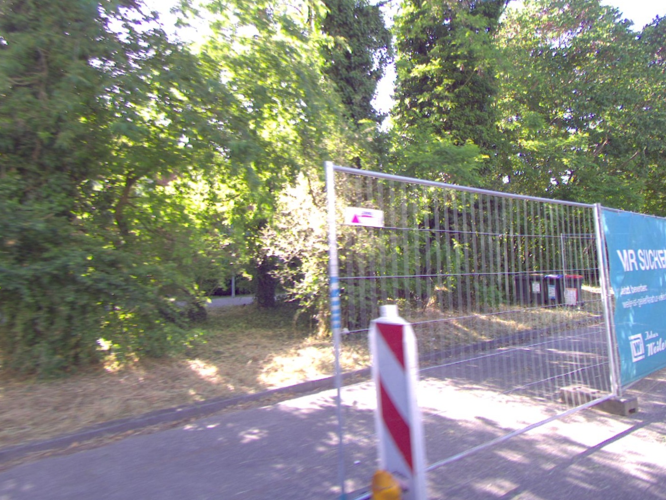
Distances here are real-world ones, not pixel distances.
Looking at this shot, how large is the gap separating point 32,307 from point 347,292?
483cm

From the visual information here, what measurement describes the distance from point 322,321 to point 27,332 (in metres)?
4.25

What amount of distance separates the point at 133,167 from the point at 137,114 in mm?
1685

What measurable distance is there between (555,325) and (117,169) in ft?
29.2

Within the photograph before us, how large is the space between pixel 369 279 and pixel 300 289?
4.14ft

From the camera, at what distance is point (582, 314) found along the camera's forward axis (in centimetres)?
1145

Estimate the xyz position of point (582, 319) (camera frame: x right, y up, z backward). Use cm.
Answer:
(583, -156, -1117)

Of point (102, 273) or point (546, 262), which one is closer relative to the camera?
point (102, 273)

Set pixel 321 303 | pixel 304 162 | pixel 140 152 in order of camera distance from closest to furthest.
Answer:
pixel 140 152 → pixel 304 162 → pixel 321 303

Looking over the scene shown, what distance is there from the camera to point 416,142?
29.5 ft

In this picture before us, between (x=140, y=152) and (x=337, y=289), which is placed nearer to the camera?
(x=140, y=152)

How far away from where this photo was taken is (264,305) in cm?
1334

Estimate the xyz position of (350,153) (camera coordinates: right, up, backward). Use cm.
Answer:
(32, 161, -832)

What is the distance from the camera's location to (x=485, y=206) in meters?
12.1

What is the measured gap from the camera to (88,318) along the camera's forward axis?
22.2 ft

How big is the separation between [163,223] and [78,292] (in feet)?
4.34

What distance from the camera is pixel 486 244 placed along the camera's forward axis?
39.2ft

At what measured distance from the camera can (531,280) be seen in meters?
13.9

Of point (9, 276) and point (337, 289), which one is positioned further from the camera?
point (337, 289)

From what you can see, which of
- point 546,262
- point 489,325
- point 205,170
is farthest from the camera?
point 546,262

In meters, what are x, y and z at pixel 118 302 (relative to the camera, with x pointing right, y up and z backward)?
(-2.51, -0.59, -5.65)

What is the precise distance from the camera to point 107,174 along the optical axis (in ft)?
20.2

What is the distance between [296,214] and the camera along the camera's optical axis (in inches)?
334
